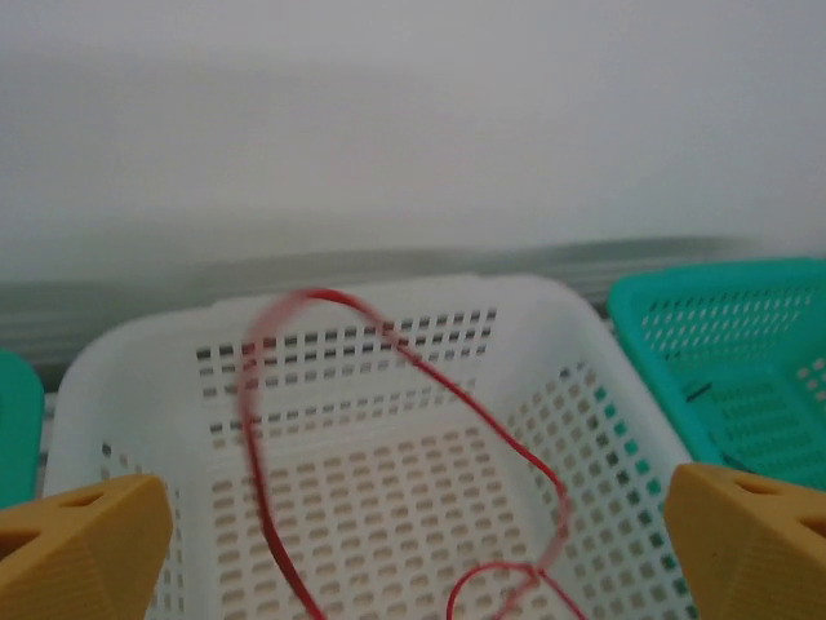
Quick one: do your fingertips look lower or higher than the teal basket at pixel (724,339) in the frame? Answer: In the frame, the fingertips appear lower than the teal basket at pixel (724,339).
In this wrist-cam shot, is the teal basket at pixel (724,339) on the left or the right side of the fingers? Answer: That's right.
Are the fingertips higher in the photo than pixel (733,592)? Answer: Yes.
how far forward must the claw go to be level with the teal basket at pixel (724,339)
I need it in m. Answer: Still 0.269 m.
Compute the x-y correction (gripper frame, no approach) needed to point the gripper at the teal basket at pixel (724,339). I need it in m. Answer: It's 0.243 m to the right and 0.120 m down in the gripper's frame.
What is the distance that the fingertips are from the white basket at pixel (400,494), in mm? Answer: About 220 mm.
